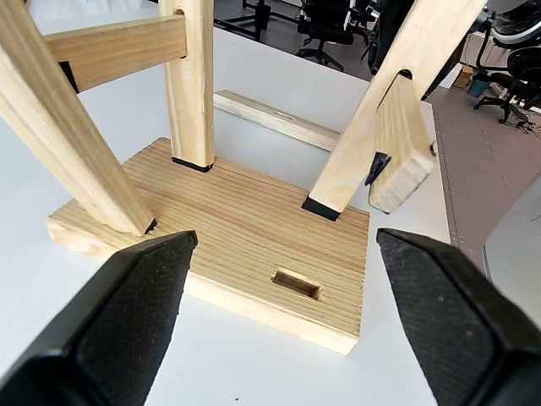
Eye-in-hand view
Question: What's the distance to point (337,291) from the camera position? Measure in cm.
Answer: Close to 19.8 centimetres.

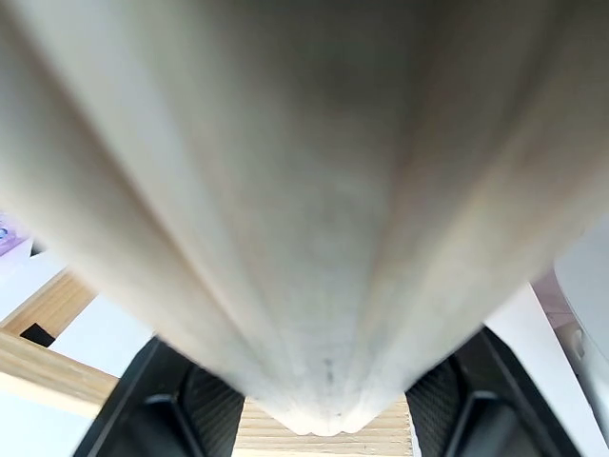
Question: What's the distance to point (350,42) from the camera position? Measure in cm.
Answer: Close to 4.0 centimetres.

